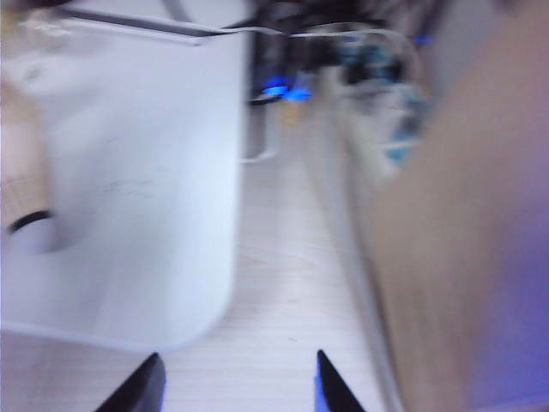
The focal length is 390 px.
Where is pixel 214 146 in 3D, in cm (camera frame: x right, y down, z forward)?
(-5.8, -5.3, 35.1)

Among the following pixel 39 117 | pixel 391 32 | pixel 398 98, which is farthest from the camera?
pixel 391 32

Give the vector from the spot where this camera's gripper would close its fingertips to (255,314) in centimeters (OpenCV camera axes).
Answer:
(-1.2, 5.7, 23.9)

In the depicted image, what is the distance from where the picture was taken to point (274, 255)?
0.368 meters

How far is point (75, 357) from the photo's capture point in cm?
29.6

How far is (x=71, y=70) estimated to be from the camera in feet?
1.226

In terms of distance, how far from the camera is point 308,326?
1.102 ft

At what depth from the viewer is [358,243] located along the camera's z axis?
1.278 feet

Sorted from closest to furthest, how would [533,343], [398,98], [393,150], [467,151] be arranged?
[533,343] < [467,151] < [398,98] < [393,150]

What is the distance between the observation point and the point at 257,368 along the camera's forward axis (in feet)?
1.022

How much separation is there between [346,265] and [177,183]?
175 millimetres

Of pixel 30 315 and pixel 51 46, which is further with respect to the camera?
pixel 51 46

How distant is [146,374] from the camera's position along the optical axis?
0.083 meters

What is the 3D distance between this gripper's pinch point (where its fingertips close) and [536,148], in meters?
0.181

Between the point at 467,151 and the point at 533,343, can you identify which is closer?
the point at 533,343

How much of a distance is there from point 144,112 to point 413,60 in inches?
15.80

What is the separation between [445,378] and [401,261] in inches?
3.77

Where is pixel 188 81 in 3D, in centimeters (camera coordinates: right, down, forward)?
(-9.1, -12.2, 39.1)

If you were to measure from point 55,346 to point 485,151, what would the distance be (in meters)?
0.331

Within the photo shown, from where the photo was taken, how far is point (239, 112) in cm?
37.9

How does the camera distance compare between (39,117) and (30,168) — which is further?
(39,117)

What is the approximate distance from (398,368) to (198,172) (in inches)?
9.05

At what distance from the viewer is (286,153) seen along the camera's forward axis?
1.440 feet

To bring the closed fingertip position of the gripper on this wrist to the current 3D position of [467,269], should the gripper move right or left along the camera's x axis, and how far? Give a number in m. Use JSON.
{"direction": "right", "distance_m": 0.124}

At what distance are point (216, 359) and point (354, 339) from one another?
0.385 ft

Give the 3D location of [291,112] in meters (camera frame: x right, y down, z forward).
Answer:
(0.014, -0.108, 0.461)

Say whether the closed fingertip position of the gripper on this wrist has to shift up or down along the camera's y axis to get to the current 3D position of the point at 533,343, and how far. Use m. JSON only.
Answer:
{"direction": "down", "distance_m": 0.030}
